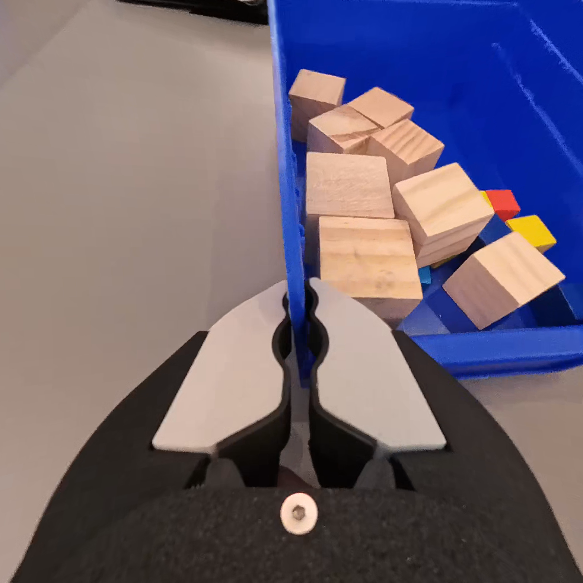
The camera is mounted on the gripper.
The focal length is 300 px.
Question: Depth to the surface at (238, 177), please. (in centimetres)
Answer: Around 25.3 cm.

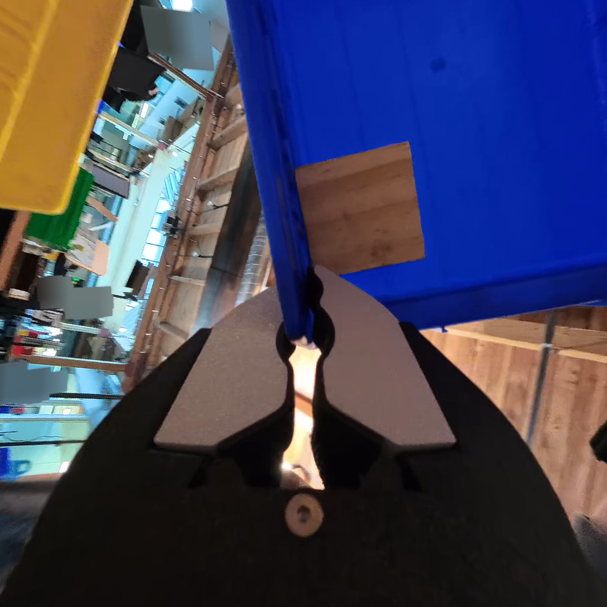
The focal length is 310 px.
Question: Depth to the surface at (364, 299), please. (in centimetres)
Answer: Around 10.7 cm.

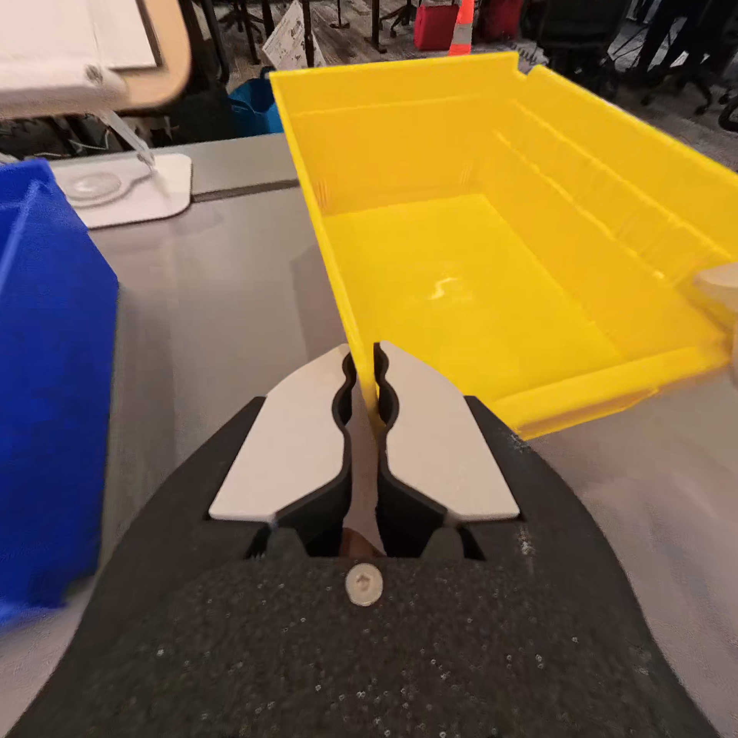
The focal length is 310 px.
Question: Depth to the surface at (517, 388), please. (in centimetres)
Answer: Around 21.2 cm.

